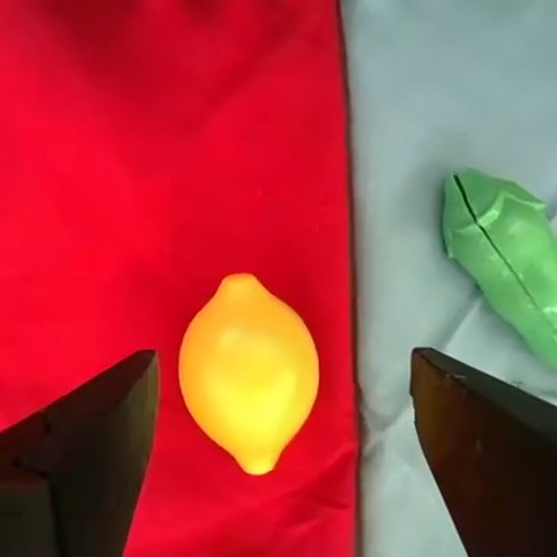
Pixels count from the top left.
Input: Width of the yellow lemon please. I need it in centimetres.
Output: 4.4 cm
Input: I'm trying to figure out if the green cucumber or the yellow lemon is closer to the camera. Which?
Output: the yellow lemon
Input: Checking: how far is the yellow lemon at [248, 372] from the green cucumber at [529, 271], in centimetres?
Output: 10.4 cm
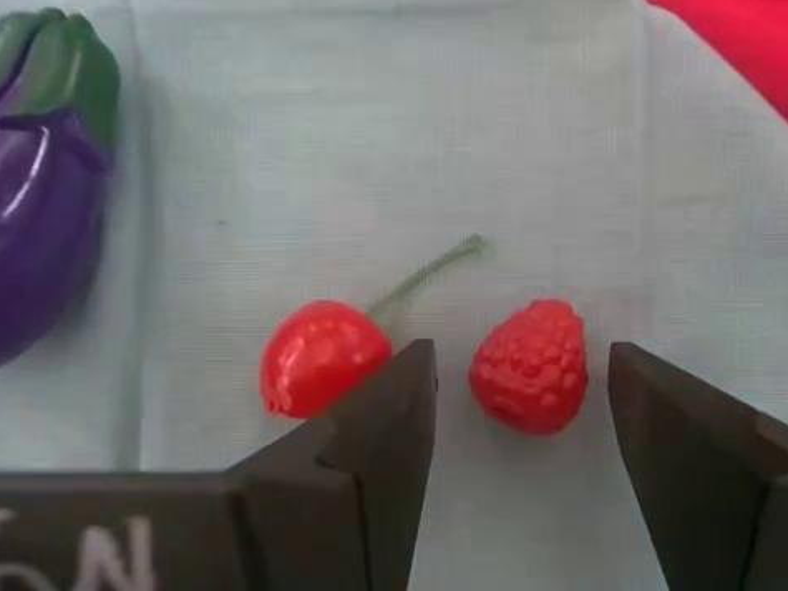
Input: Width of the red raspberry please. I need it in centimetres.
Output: 2.1 cm
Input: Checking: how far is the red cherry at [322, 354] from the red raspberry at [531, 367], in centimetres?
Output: 3.8 cm
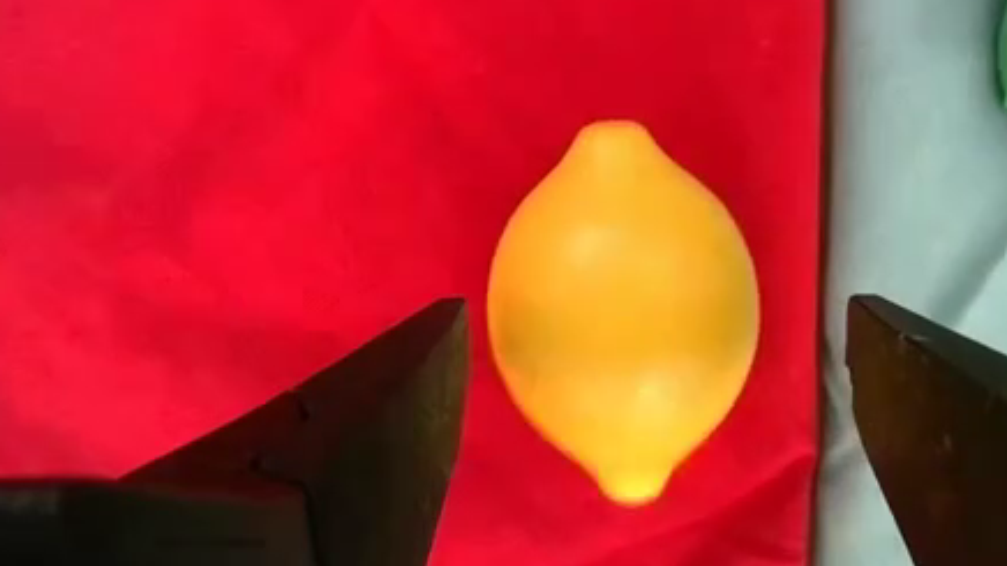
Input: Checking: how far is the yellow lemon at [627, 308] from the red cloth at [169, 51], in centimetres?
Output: 8.7 cm
